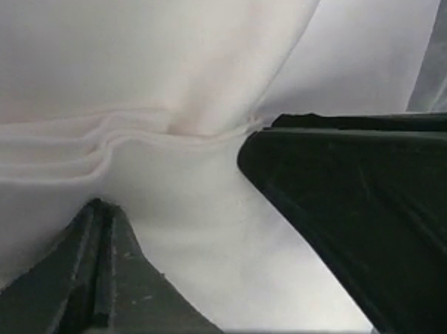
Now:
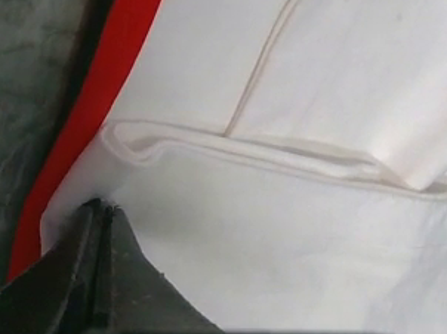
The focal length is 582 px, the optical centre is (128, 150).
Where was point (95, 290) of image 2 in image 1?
on the gripper
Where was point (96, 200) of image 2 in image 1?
on the gripper
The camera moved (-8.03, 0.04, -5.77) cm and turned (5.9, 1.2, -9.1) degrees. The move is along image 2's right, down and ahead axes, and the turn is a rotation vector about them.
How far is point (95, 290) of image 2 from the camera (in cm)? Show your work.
In image 1: it moves with the camera, so can't triangulate
Depth ≈ 9.4 cm
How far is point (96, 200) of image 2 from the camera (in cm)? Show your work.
In image 1: it moves with the camera, so can't triangulate
Depth ≈ 14.6 cm
